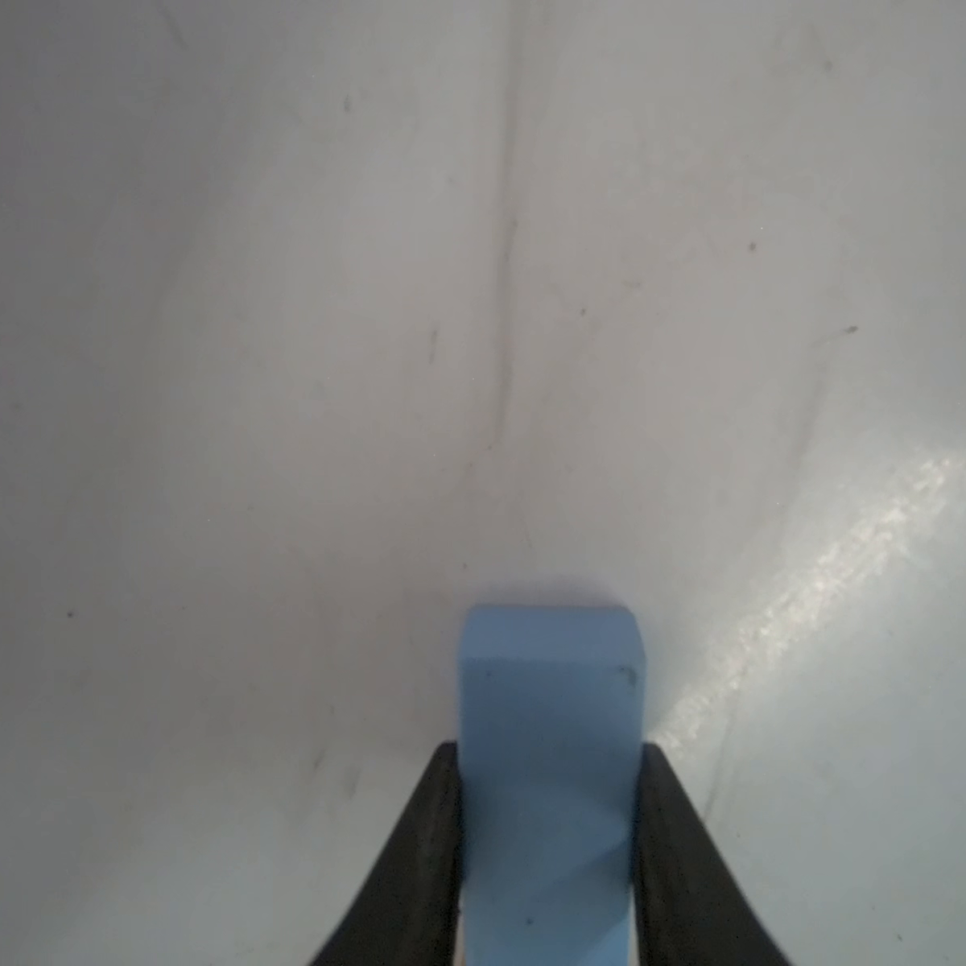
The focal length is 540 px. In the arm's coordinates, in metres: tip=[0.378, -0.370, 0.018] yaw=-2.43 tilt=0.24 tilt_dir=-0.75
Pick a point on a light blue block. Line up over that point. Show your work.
Light blue block: pixel (547, 668)
Spot straight below the gripper: (550, 777)
Gap right in the picture ≈ 0.000 m
Gap up in the picture ≈ 0.025 m
Picture right, in the arm's axes = (cos(yaw), sin(yaw)) = (cos(-2.43), sin(-2.43)) = (-0.757, -0.653)
Picture up, in the arm's axes = (-sin(yaw), cos(yaw)) = (0.653, -0.757)
Move = gap right × picture right + gap up × picture up = 0.000 × (-0.757, -0.653) + 0.025 × (0.653, -0.757) = (0.016, -0.019) m
Goal = tip + move = (0.378, -0.370) + (0.016, -0.019) = (0.394, -0.389) m
Distance to move = √(0.016² + (-0.019)²) = 0.025 m
Lined up already (within 0.02 m)? 0.025 ≥ 0.02, so no
